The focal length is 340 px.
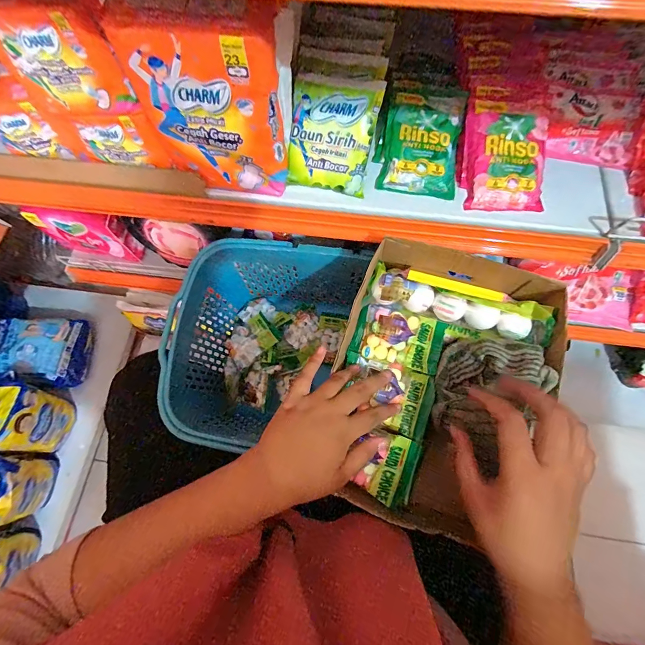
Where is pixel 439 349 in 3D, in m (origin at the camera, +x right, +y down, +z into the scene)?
(0.135, 0.031, 0.397)

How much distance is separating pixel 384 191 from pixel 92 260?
0.599 meters

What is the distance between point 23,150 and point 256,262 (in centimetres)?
31.2

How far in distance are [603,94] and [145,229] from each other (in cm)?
70.8

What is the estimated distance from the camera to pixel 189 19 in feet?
0.889

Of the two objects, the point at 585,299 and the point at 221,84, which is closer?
the point at 221,84

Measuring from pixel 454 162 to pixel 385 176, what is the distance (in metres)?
0.087

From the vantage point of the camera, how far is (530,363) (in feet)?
1.100

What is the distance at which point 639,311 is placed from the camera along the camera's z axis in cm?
61.5

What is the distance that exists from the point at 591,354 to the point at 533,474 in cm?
91.3

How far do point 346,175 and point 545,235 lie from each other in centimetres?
25.2

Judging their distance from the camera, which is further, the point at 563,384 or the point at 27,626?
the point at 563,384

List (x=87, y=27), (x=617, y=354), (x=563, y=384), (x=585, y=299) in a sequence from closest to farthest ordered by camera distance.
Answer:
(x=87, y=27) < (x=585, y=299) < (x=617, y=354) < (x=563, y=384)

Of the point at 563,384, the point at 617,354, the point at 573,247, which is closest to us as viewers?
the point at 573,247

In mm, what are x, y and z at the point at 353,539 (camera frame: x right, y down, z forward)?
(31, 218, 345)

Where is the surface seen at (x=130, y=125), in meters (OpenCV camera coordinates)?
(-0.210, -0.215, 0.375)

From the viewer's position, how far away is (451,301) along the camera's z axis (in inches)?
15.13

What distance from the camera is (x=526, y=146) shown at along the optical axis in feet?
1.335

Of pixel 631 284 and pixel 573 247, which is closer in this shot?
pixel 573 247

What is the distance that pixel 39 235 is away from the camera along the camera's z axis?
0.975 m

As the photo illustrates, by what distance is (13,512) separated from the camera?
74.7 cm

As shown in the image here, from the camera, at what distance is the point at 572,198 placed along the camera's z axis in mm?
417

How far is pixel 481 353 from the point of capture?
37.0 centimetres
